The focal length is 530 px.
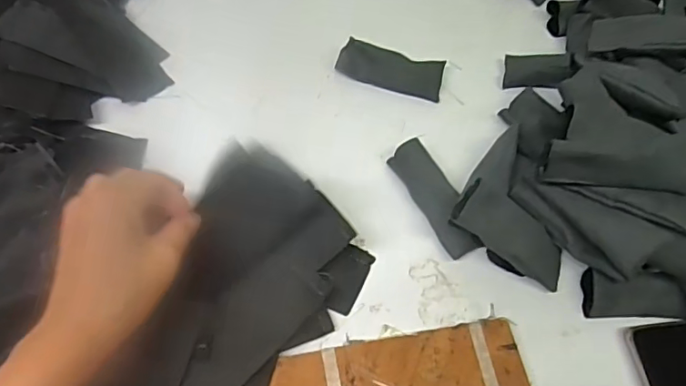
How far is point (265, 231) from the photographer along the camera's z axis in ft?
1.200

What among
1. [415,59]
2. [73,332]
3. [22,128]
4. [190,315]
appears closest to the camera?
[73,332]

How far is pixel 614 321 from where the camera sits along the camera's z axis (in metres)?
0.400

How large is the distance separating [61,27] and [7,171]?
0.497 feet

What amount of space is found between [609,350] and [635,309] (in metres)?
0.038

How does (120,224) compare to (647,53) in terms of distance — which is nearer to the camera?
(120,224)

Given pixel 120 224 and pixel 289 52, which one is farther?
pixel 289 52

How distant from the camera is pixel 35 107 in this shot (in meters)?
0.432

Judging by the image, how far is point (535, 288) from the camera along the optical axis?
0.421m

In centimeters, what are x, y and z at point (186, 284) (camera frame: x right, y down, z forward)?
(-10.7, 6.2, 35.8)

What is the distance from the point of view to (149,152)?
1.503ft

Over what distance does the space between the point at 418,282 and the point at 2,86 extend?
14.70 inches

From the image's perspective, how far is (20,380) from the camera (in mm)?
255

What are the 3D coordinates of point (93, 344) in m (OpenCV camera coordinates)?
(-0.129, 0.078, 0.272)

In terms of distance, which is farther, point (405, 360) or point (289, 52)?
point (289, 52)

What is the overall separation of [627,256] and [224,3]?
0.466m

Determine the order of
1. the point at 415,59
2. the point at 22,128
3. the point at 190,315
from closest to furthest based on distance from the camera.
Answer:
the point at 190,315
the point at 22,128
the point at 415,59

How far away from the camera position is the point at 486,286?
417mm

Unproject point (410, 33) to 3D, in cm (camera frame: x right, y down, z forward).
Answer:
(7.2, -16.9, 55.6)

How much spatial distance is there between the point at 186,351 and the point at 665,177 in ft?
1.141

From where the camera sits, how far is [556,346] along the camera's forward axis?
394 millimetres

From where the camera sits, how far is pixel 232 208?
0.363 m

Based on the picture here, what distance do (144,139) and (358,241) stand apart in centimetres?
21.0
